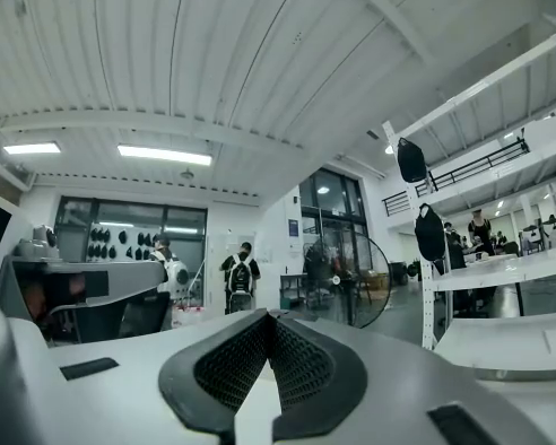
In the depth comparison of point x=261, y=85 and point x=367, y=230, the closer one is point x=261, y=85.
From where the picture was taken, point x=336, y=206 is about 5.80 m away.
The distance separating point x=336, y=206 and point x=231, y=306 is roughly 4.86 m.
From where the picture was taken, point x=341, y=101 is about 1.62 m away.
